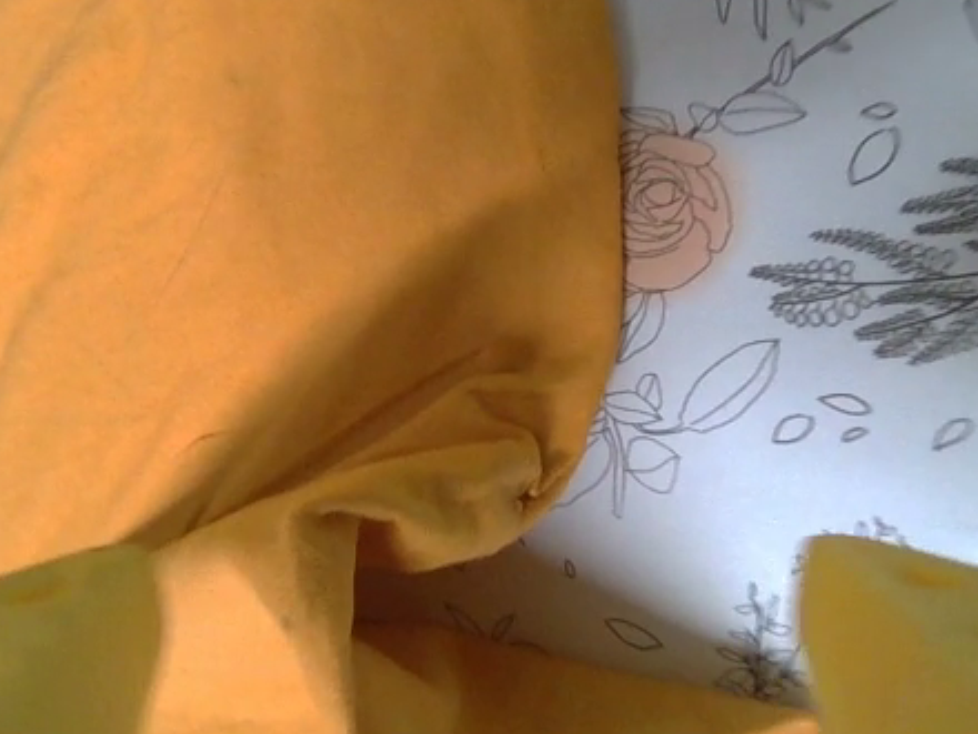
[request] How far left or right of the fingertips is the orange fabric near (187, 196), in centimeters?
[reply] 6.0 centimeters to the left
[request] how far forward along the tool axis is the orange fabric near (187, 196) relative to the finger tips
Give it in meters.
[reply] about 0.104 meters
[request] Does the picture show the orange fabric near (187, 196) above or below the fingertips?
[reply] above
